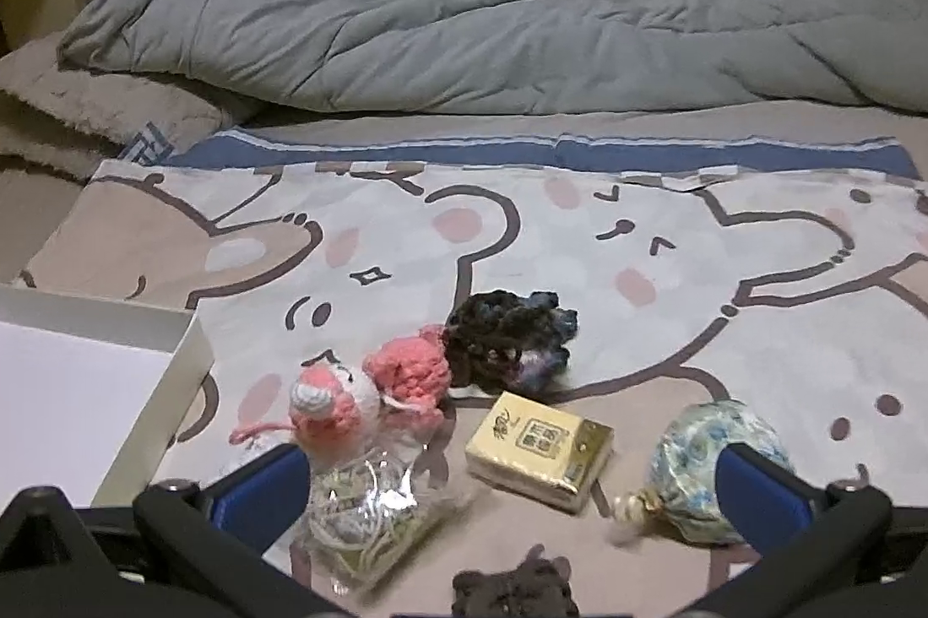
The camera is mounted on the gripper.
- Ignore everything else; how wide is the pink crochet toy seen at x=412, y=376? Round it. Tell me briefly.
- 5cm
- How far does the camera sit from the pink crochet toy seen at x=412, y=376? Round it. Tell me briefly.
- Close to 38cm.
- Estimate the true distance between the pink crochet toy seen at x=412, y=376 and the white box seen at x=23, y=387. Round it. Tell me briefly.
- 37cm or so.
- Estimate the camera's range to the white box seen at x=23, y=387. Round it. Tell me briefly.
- Depth: 42cm.
